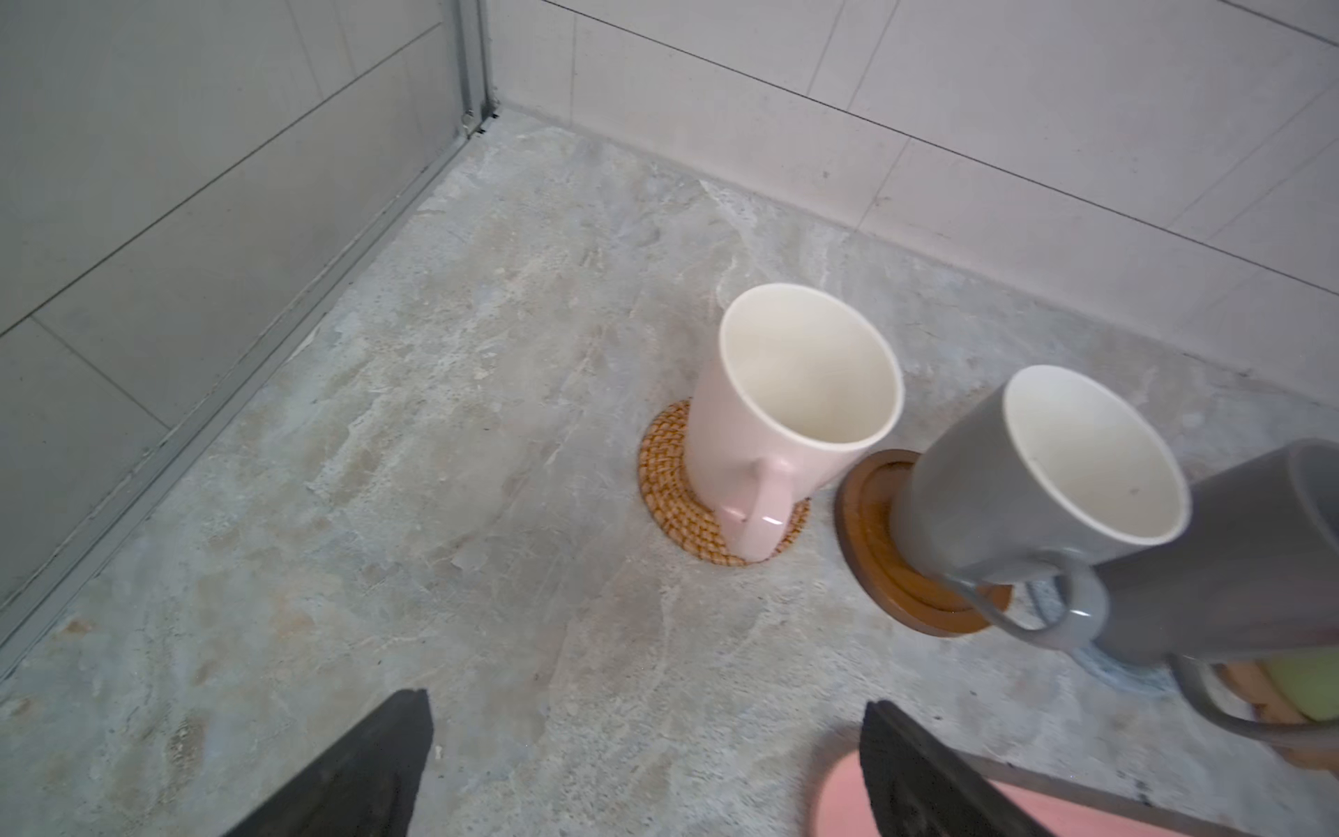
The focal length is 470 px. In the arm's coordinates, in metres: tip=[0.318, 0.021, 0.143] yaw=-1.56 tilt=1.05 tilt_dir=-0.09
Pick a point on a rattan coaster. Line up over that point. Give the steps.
Rattan coaster: at (685, 518)
Where the gripper would land: (586, 749)
Error right in the image ~ 0.049 m
Error up in the image ~ 0.105 m
Image right, in the arm's axes = (cos(yaw), sin(yaw)) = (cos(-1.56), sin(-1.56)) = (0.011, -1.000)
Image up, in the arm's axes = (-sin(yaw), cos(yaw)) = (1.000, 0.011)
Move = error right * image right + error up * image up = 0.049 * (0.011, -1.000) + 0.105 * (1.000, 0.011) = (0.106, -0.048) m
Target = tip + move = (0.318, 0.021) + (0.106, -0.048) = (0.424, -0.027) m
Distance to move = sqrt(0.106**2 + (-0.048)**2) = 0.116 m
Lined up to begin with (within 0.02 m)? 0.116 >= 0.02, so no
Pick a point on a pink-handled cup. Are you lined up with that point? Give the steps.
Pink-handled cup: at (764, 448)
Where the gripper would land: (586, 749)
Error right in the image ~ 0.058 m
Error up in the image ~ 0.093 m
Image right, in the arm's axes = (cos(yaw), sin(yaw)) = (cos(-1.56), sin(-1.56)) = (0.011, -1.000)
Image up, in the arm's axes = (-sin(yaw), cos(yaw)) = (1.000, 0.011)
Move = error right * image right + error up * image up = 0.058 * (0.011, -1.000) + 0.093 * (1.000, 0.011) = (0.094, -0.057) m
Target = tip + move = (0.318, 0.021) + (0.094, -0.057) = (0.412, -0.036) m
Distance to move = sqrt(0.094**2 + (-0.057)**2) = 0.110 m
Lined up (within 0.02 m)? 0.110 >= 0.02, so no
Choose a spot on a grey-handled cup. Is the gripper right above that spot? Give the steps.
Grey-handled cup: at (1048, 486)
Where the gripper would land: (586, 749)
Error right in the image ~ 0.170 m
Error up in the image ~ 0.079 m
Image right, in the arm's axes = (cos(yaw), sin(yaw)) = (cos(-1.56), sin(-1.56)) = (0.011, -1.000)
Image up, in the arm's axes = (-sin(yaw), cos(yaw)) = (1.000, 0.011)
Move = error right * image right + error up * image up = 0.170 * (0.011, -1.000) + 0.079 * (1.000, 0.011) = (0.081, -0.169) m
Target = tip + move = (0.318, 0.021) + (0.081, -0.169) = (0.399, -0.148) m
Distance to move = sqrt(0.081**2 + (-0.169)**2) = 0.187 m
Lined up (within 0.02 m)? 0.187 >= 0.02, so no
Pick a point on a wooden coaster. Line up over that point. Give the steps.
Wooden coaster: at (918, 600)
Where the gripper would land: (586, 749)
Error right in the image ~ 0.183 m
Error up in the image ~ 0.067 m
Image right, in the arm's axes = (cos(yaw), sin(yaw)) = (cos(-1.56), sin(-1.56)) = (0.011, -1.000)
Image up, in the arm's axes = (-sin(yaw), cos(yaw)) = (1.000, 0.011)
Move = error right * image right + error up * image up = 0.183 * (0.011, -1.000) + 0.067 * (1.000, 0.011) = (0.069, -0.182) m
Target = tip + move = (0.318, 0.021) + (0.069, -0.182) = (0.387, -0.161) m
Distance to move = sqrt(0.069**2 + (-0.182)**2) = 0.195 m
Lined up to begin with (within 0.02 m)? 0.195 >= 0.02, so no
